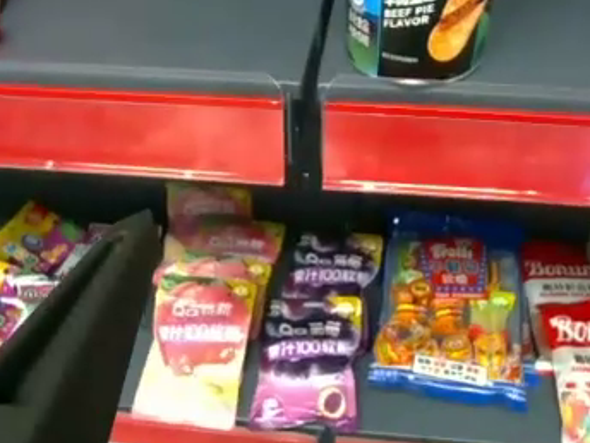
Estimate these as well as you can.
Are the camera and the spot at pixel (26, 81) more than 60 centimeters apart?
No.

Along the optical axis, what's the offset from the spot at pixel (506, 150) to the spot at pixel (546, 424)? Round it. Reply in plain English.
The difference in camera distance, the spot at pixel (546, 424) minus the spot at pixel (506, 150), is 30 centimeters.

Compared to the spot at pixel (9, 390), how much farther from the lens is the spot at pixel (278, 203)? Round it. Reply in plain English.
The spot at pixel (278, 203) is more remote from the camera than the spot at pixel (9, 390) by 67 centimeters.

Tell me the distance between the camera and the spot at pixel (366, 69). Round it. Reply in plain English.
The depth of the spot at pixel (366, 69) is 26 centimeters.

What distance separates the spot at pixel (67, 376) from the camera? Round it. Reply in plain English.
Seen from the camera, the spot at pixel (67, 376) lies at a depth of 8 centimeters.

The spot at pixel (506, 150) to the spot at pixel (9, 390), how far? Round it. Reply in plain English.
From the spot at pixel (506, 150) to the spot at pixel (9, 390) it is 22 centimeters.

